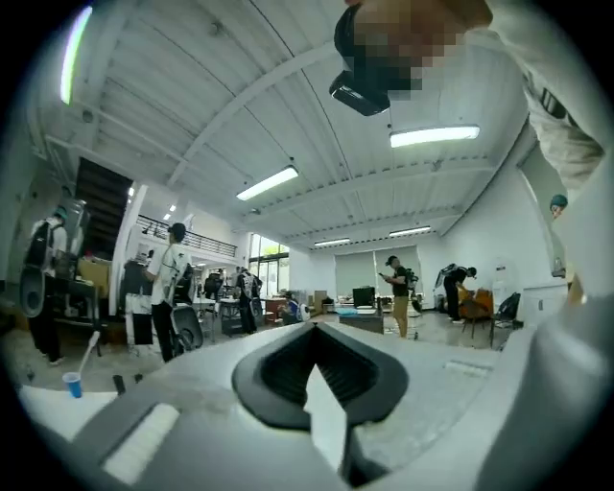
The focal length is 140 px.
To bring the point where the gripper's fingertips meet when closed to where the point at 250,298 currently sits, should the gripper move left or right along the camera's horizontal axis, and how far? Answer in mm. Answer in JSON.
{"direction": "left", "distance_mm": 1187}

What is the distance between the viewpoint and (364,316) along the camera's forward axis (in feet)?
4.546

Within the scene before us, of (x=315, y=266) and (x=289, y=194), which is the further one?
(x=315, y=266)

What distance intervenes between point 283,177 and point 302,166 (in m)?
0.402

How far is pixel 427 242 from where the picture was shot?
4.151m

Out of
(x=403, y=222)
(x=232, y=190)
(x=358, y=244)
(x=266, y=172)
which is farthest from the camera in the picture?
(x=358, y=244)

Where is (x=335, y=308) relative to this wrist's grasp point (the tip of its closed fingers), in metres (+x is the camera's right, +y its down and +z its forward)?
(0.930, 2.237, 5.202)

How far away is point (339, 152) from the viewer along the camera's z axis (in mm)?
1752

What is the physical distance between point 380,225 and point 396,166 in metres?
1.857

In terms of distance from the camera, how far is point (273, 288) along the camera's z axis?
5432 mm

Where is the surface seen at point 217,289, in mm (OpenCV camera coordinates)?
(-2228, 957, 3036)

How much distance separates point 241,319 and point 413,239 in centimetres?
556.3

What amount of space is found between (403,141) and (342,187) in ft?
3.921

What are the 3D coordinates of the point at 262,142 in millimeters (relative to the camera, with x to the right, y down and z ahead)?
(-616, -1358, 1546)

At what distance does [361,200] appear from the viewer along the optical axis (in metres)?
2.820

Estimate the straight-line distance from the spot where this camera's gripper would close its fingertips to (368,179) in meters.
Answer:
2.475

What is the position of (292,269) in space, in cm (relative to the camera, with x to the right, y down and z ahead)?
(-77.6, 86.8, 590.8)

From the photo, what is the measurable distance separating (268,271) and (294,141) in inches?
191.59

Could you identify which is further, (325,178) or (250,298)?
(250,298)

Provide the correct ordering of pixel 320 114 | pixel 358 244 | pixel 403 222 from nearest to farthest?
pixel 320 114 → pixel 403 222 → pixel 358 244

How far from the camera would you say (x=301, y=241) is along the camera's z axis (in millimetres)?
4601

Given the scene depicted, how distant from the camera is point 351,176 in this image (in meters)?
2.198

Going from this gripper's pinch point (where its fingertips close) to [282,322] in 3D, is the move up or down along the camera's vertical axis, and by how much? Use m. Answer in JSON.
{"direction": "down", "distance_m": 1.969}

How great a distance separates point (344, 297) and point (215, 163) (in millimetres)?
5370

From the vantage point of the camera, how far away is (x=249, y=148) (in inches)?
63.32

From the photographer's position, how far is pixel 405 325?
87.03 inches

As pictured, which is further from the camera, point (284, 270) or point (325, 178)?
point (284, 270)
